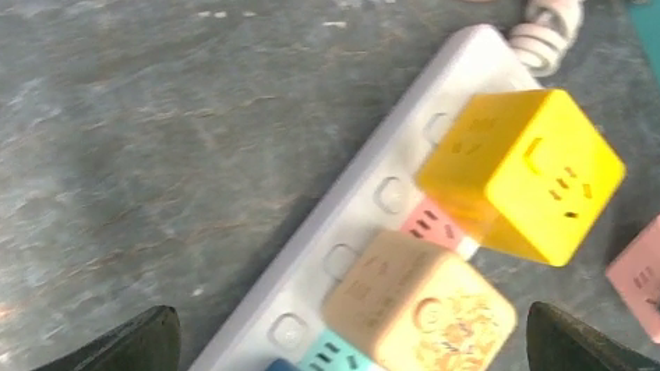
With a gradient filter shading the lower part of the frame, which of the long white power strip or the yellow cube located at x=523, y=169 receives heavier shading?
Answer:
the long white power strip
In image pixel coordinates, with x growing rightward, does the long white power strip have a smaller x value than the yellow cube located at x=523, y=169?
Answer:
yes
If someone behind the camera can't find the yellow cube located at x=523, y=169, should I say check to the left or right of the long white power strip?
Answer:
right
